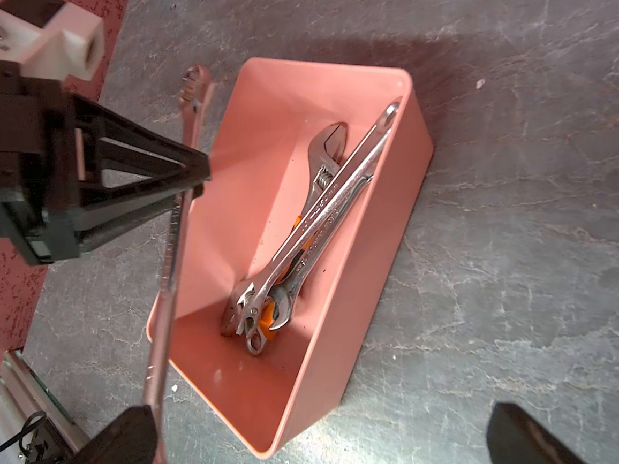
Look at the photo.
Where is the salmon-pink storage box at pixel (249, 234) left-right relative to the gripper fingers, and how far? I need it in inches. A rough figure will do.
Roughly 3 in to the left for the salmon-pink storage box.
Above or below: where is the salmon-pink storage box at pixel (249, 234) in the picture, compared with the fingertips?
The salmon-pink storage box at pixel (249, 234) appears above the fingertips in the picture.
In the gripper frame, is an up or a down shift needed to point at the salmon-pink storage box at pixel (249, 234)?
For pointing at the salmon-pink storage box at pixel (249, 234), the required vertical shift in gripper coordinates is down.
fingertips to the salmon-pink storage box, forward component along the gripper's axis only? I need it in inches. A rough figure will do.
About 10 in along the axis.
